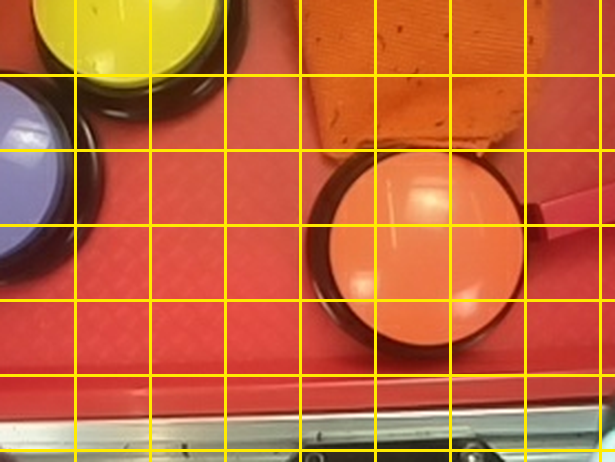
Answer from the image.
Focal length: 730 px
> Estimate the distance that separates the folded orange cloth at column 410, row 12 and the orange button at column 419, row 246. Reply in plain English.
My estimate is 8.7cm.
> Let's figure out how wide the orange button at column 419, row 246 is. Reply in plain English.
8.2cm
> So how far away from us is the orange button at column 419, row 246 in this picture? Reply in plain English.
26.4cm, roughly.
